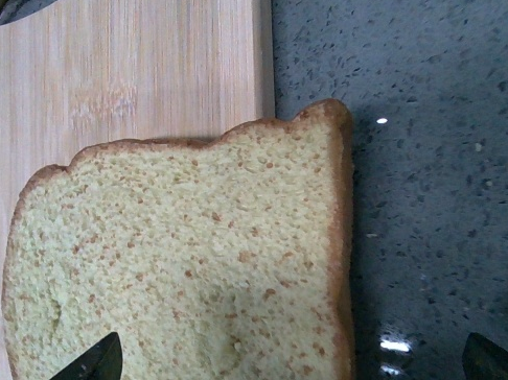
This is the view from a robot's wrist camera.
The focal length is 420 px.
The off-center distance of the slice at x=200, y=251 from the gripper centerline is 24 millimeters to the left.
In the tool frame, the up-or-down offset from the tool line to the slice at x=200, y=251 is 5 millimeters up.
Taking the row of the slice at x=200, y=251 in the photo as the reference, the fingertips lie below it.
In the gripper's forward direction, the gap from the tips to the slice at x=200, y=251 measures 37 millimeters.
